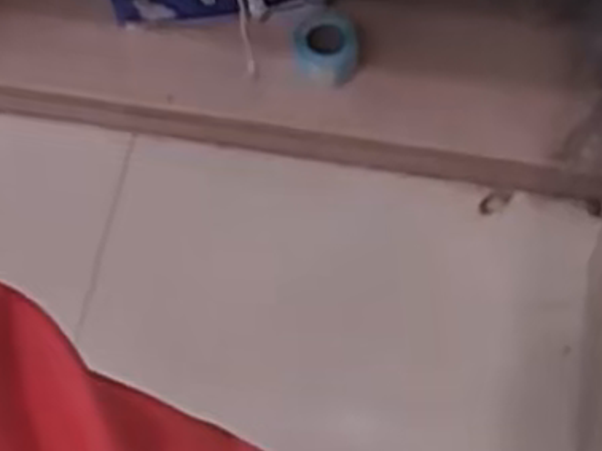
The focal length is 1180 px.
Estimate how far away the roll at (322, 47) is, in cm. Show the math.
Endpoints: (326, 9), (326, 83)
Real size ≈ 8.4 cm
Size in the image = 83 - 9 = 74 px
Distance from the camera = focal length · real size / size in the image = 1180 · 8.4 / 74 = 133.9 cm
